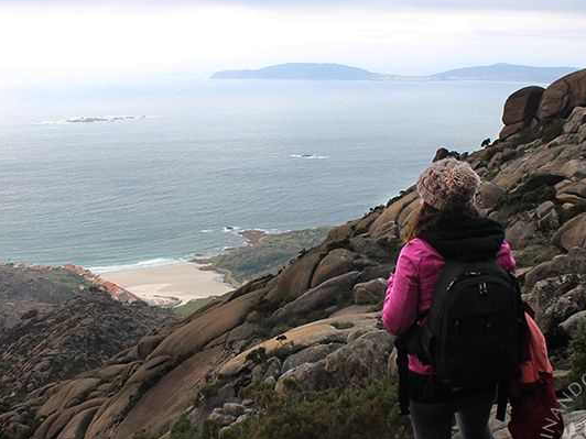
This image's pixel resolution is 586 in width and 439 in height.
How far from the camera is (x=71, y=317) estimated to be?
4145 centimetres

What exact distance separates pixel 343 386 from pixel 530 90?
41.8 meters

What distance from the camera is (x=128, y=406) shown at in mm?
18802

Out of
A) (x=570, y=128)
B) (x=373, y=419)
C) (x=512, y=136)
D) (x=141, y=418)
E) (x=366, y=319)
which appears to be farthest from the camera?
(x=512, y=136)

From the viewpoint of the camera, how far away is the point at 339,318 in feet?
49.0

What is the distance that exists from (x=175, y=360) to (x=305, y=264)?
7.02 meters

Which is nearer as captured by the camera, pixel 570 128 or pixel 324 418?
pixel 324 418

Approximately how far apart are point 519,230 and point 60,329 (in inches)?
1347

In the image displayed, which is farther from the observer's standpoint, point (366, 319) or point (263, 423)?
point (366, 319)

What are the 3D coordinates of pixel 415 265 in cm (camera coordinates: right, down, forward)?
(80, 31, 334)

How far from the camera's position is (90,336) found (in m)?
37.4

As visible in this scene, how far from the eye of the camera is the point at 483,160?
39.8 metres

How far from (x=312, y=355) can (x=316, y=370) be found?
2.30m

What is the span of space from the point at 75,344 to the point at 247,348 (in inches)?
912

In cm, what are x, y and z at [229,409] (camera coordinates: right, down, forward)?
(-143, 430, 1137)

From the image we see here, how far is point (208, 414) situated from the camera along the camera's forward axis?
13.3 meters

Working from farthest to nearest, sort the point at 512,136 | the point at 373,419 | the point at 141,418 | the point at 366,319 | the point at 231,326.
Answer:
the point at 512,136 > the point at 231,326 > the point at 141,418 > the point at 366,319 > the point at 373,419

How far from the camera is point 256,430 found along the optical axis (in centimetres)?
585

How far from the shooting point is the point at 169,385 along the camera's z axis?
18.7 m

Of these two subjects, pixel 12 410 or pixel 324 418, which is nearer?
pixel 324 418

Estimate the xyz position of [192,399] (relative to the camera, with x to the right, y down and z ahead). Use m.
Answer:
(-3.16, 5.69, 15.84)

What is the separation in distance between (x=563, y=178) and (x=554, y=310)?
54.7ft

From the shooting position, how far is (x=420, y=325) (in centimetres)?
338
